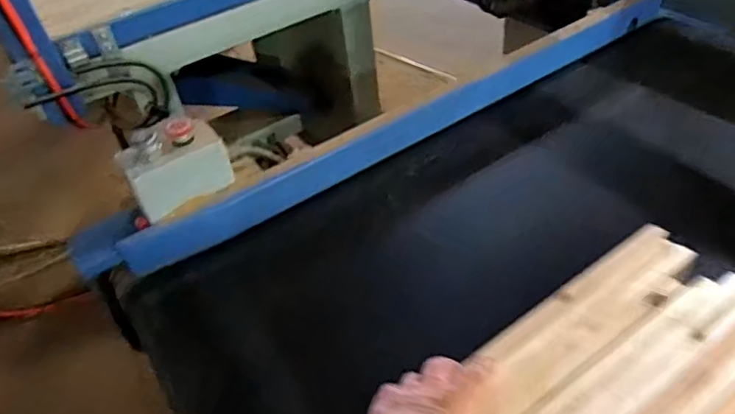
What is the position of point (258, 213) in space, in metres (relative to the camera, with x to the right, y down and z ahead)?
(-0.152, 0.010, 0.788)

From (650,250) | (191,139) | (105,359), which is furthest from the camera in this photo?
(105,359)

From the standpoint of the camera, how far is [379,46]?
285.6 centimetres

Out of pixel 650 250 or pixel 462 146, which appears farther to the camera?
pixel 462 146

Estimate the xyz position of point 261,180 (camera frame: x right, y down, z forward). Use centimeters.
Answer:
(-14.7, -3.6, 78.2)

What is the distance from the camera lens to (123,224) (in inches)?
30.72

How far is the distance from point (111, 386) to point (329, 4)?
4.014ft

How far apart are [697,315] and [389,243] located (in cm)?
36.8

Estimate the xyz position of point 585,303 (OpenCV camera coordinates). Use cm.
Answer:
(22.8, 10.1, 59.2)

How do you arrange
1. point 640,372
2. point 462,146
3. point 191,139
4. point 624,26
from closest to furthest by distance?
1. point 640,372
2. point 191,139
3. point 462,146
4. point 624,26

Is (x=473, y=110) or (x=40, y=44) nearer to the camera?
(x=473, y=110)

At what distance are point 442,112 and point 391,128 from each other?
9.5 centimetres

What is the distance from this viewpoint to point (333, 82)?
2.175m

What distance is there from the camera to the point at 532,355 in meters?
0.553

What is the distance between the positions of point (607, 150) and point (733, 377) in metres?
0.400

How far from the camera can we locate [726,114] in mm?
884

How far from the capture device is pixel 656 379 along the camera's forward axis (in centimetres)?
52.4

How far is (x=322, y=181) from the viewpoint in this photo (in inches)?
32.56

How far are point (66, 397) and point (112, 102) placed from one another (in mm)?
852

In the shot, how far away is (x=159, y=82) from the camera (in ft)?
4.617

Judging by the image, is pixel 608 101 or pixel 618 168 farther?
pixel 608 101

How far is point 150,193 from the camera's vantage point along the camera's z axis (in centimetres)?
71.1

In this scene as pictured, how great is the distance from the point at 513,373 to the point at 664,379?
13.6 centimetres
